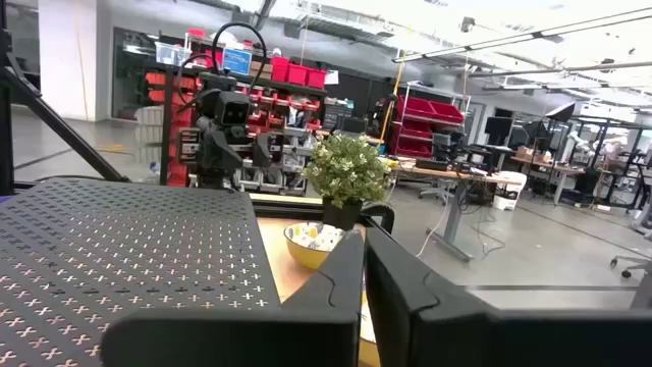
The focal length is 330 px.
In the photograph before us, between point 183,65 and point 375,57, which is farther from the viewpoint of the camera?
point 375,57

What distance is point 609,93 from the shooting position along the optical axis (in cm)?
525.3

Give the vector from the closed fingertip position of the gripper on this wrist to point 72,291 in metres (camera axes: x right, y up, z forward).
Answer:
(-0.157, -0.042, 0.077)

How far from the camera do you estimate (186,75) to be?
2.456m

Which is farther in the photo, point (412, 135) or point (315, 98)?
point (412, 135)

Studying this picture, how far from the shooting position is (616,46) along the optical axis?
4.454 m

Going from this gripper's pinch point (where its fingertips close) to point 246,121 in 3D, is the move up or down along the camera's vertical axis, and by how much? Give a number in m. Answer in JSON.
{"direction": "up", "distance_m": 0.129}

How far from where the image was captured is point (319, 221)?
779 mm

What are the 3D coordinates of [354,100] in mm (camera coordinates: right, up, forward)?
(401, 1259, 4858)

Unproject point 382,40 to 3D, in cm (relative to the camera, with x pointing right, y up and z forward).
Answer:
(83.4, 217.5, 488.7)

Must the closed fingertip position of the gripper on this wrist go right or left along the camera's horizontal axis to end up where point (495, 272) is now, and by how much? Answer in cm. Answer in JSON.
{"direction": "right", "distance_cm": 134.1}

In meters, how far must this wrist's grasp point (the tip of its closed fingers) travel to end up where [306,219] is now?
0.671

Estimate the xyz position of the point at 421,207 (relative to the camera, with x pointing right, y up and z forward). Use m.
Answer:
(1.180, -0.280, 4.091)

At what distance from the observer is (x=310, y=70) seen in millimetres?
2269

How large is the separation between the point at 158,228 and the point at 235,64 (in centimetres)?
212.6

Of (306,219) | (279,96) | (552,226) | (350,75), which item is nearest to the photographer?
(306,219)

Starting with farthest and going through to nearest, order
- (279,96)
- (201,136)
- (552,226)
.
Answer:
(552,226)
(279,96)
(201,136)

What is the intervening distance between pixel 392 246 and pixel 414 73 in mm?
5520

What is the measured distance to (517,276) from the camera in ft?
8.446

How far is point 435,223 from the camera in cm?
355.9

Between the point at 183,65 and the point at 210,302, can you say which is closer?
the point at 210,302

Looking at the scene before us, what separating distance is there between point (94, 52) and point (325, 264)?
18.646 feet

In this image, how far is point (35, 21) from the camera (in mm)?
4154

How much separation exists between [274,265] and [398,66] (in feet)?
16.717

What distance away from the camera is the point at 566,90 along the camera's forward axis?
524.5cm

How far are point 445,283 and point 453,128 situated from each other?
203.31 inches

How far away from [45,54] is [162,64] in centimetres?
308.2
